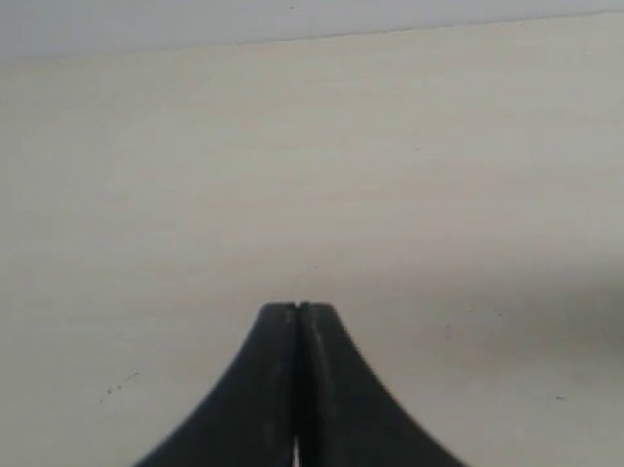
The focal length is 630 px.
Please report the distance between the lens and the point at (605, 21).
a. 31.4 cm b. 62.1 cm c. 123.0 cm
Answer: b
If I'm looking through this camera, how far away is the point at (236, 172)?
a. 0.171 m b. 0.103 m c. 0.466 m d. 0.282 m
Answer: c
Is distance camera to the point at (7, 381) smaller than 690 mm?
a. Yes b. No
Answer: a
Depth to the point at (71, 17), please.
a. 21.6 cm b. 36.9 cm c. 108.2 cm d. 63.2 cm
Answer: d
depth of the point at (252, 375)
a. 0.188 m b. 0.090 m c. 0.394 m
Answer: b
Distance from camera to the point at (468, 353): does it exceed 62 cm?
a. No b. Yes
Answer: a
